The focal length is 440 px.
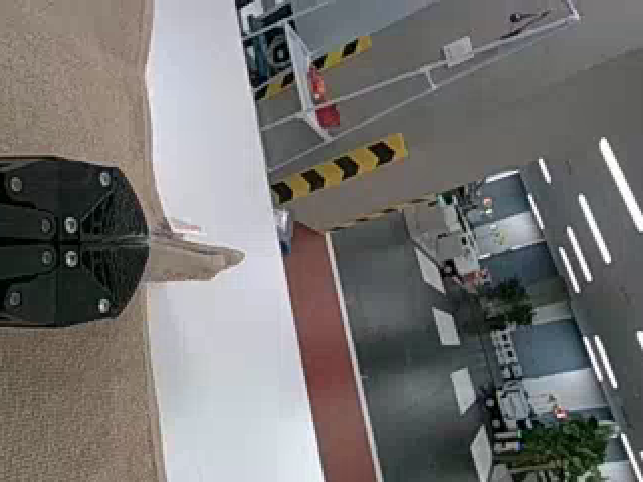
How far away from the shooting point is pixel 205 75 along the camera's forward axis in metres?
0.474

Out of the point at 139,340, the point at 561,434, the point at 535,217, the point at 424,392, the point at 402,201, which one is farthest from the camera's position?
the point at 535,217

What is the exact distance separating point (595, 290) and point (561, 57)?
28.471 ft

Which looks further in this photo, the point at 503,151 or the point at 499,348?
the point at 499,348

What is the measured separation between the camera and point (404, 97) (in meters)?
2.162

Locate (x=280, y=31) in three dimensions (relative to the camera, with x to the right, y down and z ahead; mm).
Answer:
(-251, -1262, 2595)

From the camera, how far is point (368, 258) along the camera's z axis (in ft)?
13.781

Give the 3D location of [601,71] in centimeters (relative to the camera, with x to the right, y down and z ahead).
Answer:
(116.5, -70.9, 187.9)

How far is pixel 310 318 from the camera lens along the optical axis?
2621mm

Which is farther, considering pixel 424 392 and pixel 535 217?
pixel 535 217

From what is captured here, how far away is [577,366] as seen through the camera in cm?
1207.5

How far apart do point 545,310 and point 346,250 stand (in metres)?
11.167

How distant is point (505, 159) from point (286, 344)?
2382 millimetres

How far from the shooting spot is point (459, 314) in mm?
8853

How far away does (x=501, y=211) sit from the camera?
12.260 metres

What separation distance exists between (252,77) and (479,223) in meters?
11.037

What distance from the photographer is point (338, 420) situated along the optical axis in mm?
2553

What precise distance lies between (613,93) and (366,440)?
236.0 cm

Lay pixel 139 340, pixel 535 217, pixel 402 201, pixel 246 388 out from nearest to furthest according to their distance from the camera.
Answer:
pixel 139 340 → pixel 246 388 → pixel 402 201 → pixel 535 217

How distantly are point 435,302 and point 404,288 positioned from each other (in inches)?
76.02

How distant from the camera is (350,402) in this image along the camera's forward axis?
2.782 meters

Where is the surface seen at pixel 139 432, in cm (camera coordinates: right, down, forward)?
(-10.8, 11.3, 25.0)
